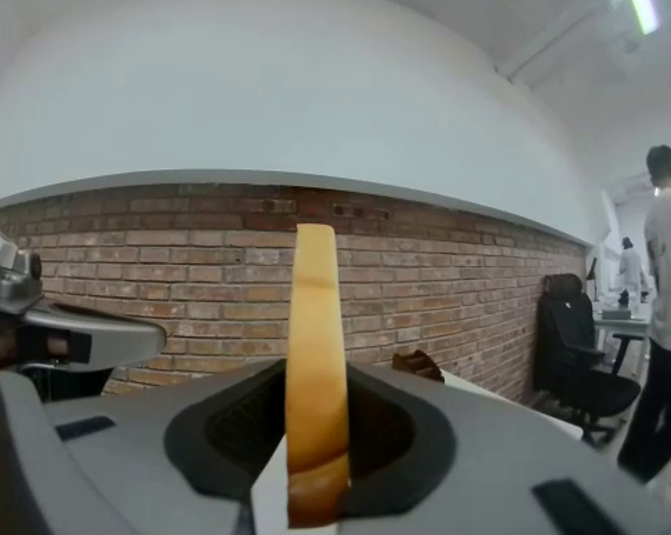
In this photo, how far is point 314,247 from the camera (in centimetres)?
10.7

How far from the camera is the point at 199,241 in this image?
1.852 ft

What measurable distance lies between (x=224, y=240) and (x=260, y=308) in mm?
238

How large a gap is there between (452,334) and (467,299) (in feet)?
0.562

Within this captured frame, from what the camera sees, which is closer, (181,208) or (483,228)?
(181,208)

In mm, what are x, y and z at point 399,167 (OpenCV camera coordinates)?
(213, -326, 629)

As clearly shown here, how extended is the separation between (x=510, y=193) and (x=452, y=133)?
1.371 feet

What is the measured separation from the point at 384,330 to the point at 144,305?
2.649ft

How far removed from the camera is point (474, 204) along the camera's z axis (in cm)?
74.2

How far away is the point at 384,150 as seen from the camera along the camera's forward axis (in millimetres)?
618

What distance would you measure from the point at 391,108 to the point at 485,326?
3.421 ft

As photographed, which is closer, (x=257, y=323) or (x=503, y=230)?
(x=257, y=323)

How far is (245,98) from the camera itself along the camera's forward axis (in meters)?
0.499

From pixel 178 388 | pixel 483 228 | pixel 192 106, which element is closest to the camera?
pixel 178 388

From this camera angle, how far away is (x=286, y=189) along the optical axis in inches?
25.61

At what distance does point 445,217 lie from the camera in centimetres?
83.6

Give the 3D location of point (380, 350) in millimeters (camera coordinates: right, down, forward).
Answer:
(162, 300, 715)

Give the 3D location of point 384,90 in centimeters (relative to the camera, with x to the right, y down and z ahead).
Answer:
(19.8, -68.2, 64.8)

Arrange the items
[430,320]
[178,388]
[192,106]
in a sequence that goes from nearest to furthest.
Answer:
1. [178,388]
2. [192,106]
3. [430,320]

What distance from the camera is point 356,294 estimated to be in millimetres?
702

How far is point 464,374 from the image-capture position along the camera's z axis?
2.738ft

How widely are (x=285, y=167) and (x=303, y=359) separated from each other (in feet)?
1.824

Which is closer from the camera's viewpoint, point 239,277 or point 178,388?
point 178,388
